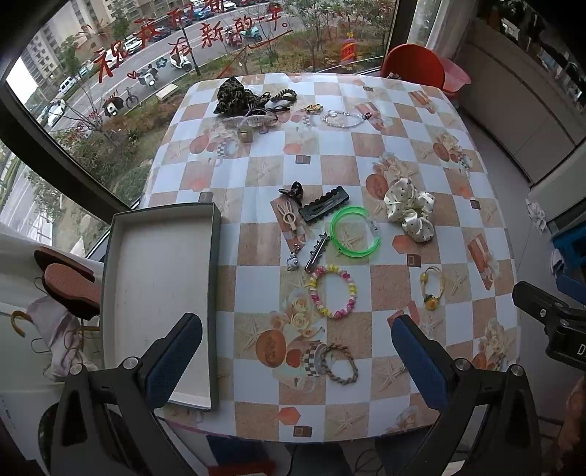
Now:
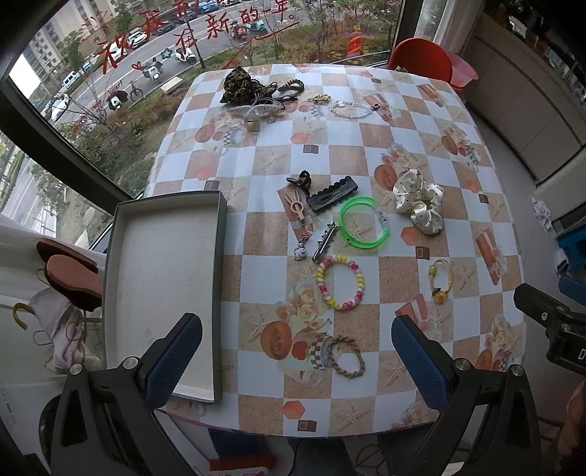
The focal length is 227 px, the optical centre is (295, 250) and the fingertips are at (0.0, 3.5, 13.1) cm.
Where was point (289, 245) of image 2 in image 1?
[282, 255]
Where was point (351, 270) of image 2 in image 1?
[343, 279]
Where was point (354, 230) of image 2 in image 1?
[346, 240]
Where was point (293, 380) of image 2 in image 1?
[287, 387]
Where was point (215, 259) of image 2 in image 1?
[209, 270]
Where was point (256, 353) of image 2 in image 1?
[252, 361]
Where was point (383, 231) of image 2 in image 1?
[375, 240]
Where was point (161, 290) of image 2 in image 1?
[158, 300]
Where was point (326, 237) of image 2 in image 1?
[318, 247]
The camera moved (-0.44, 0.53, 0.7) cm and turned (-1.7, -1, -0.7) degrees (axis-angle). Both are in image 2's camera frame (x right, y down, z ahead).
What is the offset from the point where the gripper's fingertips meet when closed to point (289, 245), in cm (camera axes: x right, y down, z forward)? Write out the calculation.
Match in image 1: (282, 255)
Lens distortion: small
Corrected for the turn = (282, 255) rotated by (1.7, 1, 0.7) degrees = (286, 248)
Shift in x = 286 - 289 = -3 px, too small to triangulate
Estimated depth ~ 31.7 cm
Right of the camera = (x - centre x) * depth / focal length = (289 - 295) * 31.7 / 227 = -0.8 cm
Down from the camera = (y - centre y) * depth / focal length = (245 - 250) * 31.7 / 227 = -0.7 cm
Offset = (right, down, depth) - fingertips = (-0.8, -0.7, 31.7) - (0.0, 3.5, 13.1) = (-0.8, -4.2, 18.6) cm
Is that point where the fingertips would close? no
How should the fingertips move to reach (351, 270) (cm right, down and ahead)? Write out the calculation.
Match in image 1: (343, 279)
Lens distortion: small
Corrected for the turn = (343, 279) rotated by (1.7, 1, 0.7) degrees = (347, 273)
Shift in x = 347 - 351 = -4 px, too small to triangulate
Estimated depth ~ 30.3 cm
Right of the camera ~ 7.7 cm
Down from the camera ~ 2.8 cm
Offset = (right, down, depth) - fingertips = (7.7, 2.8, 30.3) - (0.0, 3.5, 13.1) = (7.7, -0.7, 17.2) cm
Is that point where the fingertips would close? no
